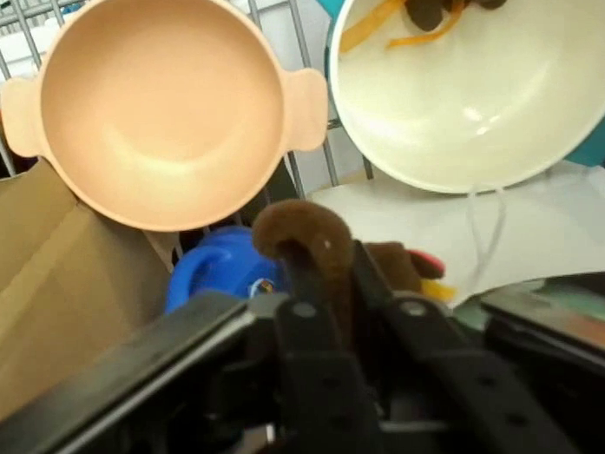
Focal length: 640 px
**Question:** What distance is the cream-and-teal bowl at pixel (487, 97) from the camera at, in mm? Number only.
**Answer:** 333

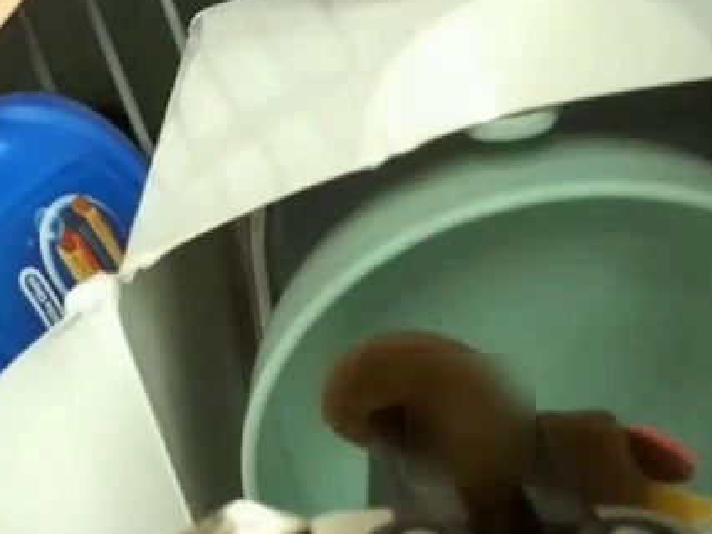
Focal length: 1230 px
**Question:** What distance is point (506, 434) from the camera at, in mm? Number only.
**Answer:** 159

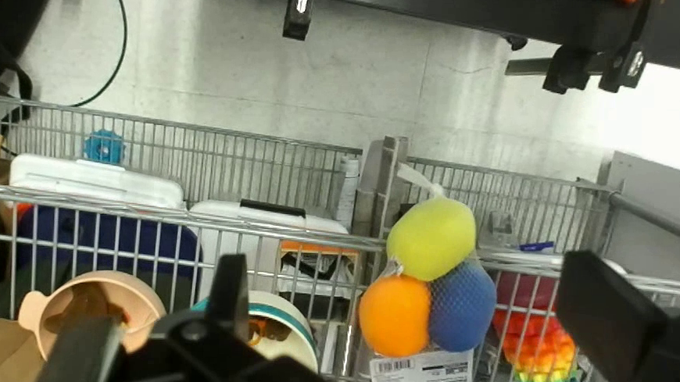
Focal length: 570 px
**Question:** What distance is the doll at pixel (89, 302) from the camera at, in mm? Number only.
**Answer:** 527

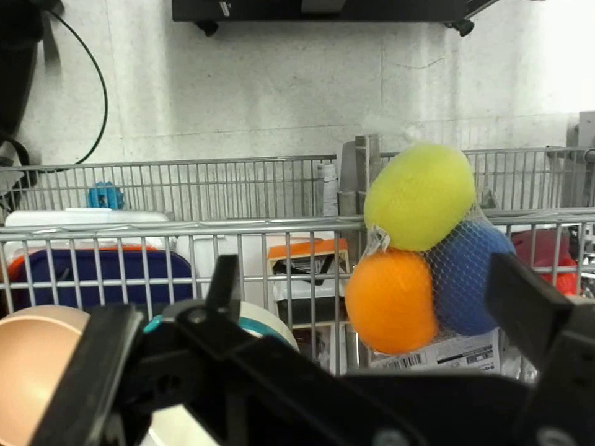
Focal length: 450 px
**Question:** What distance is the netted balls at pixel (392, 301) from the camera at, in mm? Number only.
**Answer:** 326

